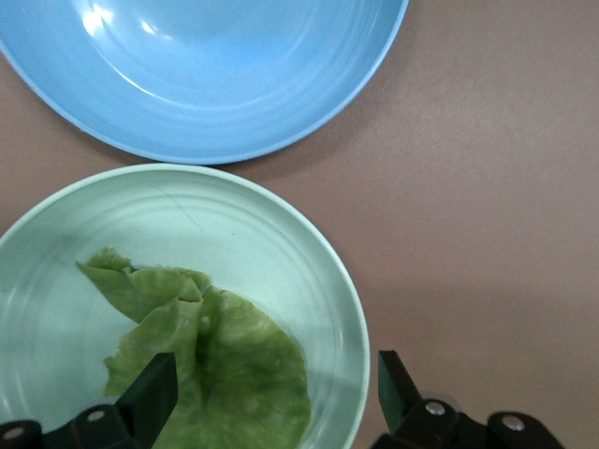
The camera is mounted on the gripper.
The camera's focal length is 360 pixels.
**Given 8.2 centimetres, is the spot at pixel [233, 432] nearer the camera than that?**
no

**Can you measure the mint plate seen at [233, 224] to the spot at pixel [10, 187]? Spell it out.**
twelve centimetres

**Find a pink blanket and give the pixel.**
not visible

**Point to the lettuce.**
[214, 365]

